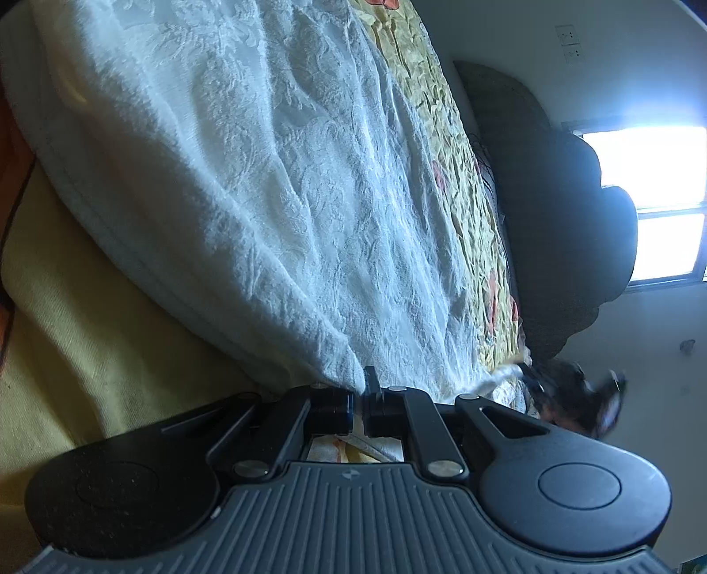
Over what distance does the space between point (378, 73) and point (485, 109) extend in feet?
4.25

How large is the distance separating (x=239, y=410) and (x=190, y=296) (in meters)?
0.03

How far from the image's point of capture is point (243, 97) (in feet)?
0.28

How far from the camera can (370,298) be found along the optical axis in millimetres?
154

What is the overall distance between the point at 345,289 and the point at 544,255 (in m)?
1.80

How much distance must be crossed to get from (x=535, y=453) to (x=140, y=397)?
3.73 inches

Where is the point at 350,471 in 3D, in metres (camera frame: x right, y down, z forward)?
(0.000, 0.035, 0.062)

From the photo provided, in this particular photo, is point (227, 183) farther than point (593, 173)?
No

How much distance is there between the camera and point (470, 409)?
0.280 feet

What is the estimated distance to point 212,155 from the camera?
0.08 metres

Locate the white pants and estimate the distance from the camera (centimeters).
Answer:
(274,186), 10.1 centimeters

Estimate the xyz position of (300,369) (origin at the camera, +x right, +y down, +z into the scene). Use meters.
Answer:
(-0.015, 0.022, 0.103)

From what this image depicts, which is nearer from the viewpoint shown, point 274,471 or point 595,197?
point 274,471

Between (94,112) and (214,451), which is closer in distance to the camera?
(94,112)

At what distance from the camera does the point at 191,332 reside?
0.09 m

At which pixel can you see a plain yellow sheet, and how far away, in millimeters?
[66, 336], 50 millimeters

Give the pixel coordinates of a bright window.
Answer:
[659,208]

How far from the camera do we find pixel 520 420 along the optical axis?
77mm

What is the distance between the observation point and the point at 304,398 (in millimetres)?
94

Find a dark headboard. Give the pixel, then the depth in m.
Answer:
[553,186], 1.282 m

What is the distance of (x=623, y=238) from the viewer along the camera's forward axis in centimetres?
132.0
